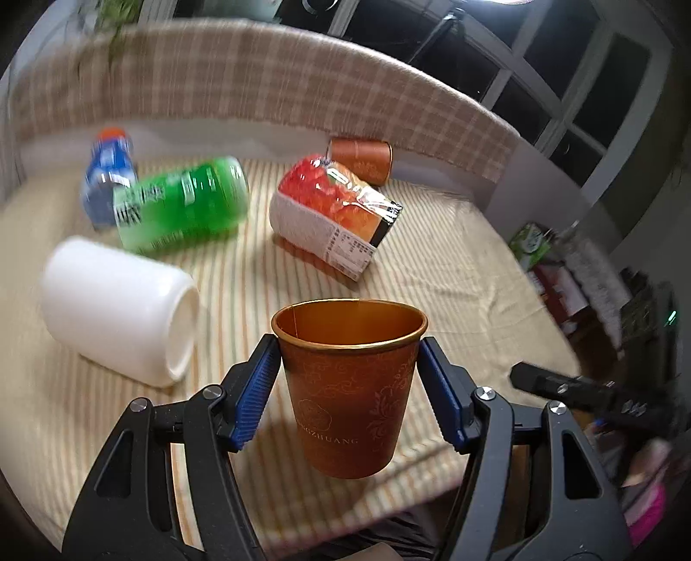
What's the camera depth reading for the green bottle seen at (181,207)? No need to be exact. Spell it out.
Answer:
Seventeen centimetres
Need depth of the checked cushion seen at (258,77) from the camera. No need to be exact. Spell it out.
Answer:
Twenty-five centimetres
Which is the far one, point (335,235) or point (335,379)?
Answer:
Point (335,235)
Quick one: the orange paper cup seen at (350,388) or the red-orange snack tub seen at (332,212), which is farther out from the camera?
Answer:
The red-orange snack tub
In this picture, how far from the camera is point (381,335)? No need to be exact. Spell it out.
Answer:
Fifteen centimetres
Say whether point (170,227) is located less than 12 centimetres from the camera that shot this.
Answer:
No
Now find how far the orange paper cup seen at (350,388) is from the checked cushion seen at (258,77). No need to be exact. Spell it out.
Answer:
Thirty-four centimetres
